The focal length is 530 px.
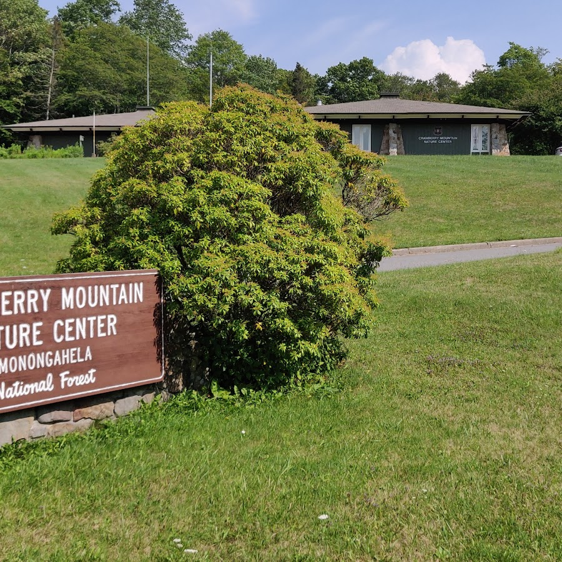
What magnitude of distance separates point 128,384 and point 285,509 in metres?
1.97

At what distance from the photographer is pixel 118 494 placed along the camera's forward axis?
11.4 feet

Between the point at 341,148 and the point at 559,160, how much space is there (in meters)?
28.1

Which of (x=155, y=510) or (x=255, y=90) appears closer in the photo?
(x=155, y=510)

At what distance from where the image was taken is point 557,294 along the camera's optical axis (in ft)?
27.5

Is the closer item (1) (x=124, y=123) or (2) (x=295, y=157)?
(2) (x=295, y=157)

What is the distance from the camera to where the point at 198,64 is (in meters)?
72.6

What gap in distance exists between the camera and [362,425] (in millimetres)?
4633

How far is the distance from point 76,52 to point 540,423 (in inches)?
2275

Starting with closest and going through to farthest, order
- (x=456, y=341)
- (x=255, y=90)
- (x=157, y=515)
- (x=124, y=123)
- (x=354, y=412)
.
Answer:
(x=157, y=515)
(x=354, y=412)
(x=255, y=90)
(x=456, y=341)
(x=124, y=123)

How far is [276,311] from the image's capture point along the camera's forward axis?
16.1 ft

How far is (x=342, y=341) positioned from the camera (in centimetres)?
730

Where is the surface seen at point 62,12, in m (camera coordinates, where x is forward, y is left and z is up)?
(74.56, 30.89, 37.97)

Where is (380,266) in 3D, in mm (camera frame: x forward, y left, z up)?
(12320, -2330, 343)

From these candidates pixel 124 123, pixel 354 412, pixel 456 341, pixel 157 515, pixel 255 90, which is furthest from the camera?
pixel 124 123

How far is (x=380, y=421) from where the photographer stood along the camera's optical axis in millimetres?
4719

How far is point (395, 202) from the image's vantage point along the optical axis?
637 cm

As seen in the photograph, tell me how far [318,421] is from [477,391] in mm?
1843

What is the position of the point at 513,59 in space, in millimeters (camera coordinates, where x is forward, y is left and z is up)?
(67688, -29892, 28447)

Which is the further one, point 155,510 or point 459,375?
point 459,375

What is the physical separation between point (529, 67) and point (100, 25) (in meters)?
47.7

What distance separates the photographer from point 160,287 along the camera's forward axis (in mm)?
4930

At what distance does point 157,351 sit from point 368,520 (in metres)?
2.49
